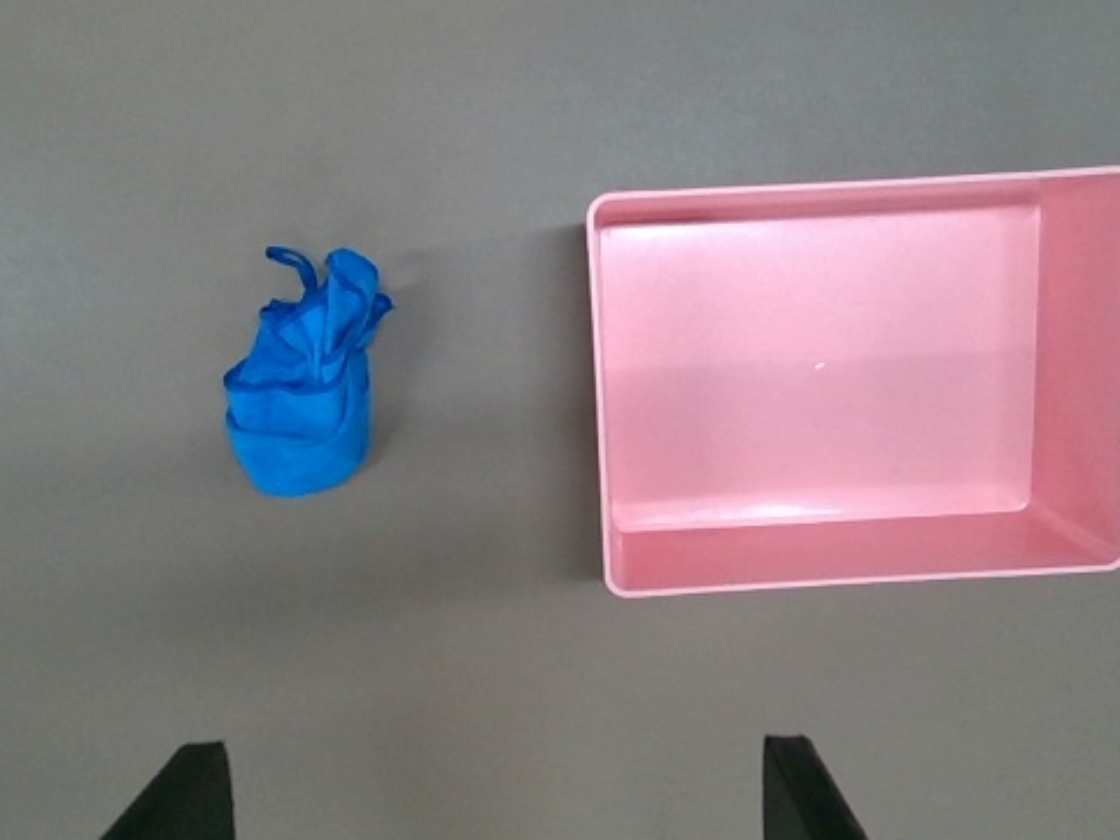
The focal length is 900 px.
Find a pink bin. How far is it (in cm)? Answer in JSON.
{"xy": [869, 382], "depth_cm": 61.8}
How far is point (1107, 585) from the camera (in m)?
0.645
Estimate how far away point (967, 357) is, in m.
0.614
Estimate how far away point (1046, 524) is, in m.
0.602
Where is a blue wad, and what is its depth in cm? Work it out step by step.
Pixel: (301, 389)
Opposite edges: (282, 493), (318, 280)
Apparent span = √((318 − 282)² + (493 − 280)²) = 216 px
Real span ≈ 14.6 cm
Depth = focal length × real span ÷ apparent span = 900 × 14.6 ÷ 216 = 60.8 cm
